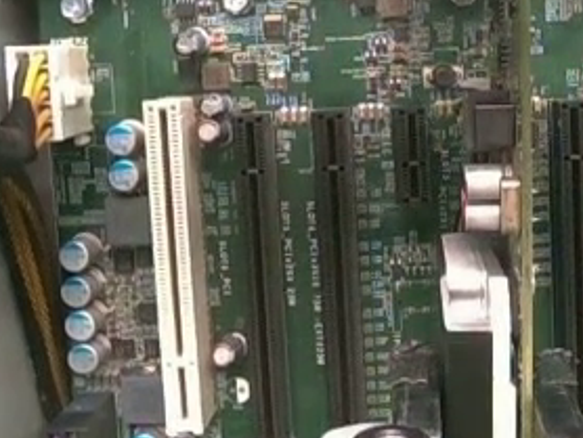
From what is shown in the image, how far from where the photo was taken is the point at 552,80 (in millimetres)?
206

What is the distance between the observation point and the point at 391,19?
210 mm

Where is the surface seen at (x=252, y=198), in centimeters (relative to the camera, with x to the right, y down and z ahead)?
(-0.9, -0.6, 22.1)

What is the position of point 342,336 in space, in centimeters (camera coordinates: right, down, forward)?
(1.4, 3.1, 22.6)

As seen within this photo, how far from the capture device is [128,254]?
231 mm

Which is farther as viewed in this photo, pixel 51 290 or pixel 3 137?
pixel 51 290

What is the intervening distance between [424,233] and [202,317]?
62 millimetres

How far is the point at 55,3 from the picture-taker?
22.2cm

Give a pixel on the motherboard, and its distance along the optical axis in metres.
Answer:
(330, 51), 0.214 metres

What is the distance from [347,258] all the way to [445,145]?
0.130ft

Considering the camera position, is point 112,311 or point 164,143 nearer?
point 164,143

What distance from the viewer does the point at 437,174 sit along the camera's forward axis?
0.706 ft

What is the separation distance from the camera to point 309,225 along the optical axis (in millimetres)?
223

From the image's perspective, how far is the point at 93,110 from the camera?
0.23m

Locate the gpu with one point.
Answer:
(477,344)

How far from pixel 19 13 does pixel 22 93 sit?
45 millimetres

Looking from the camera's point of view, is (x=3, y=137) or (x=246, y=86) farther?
(x=246, y=86)

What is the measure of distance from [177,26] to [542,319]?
124 mm

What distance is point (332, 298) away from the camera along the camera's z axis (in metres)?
0.23
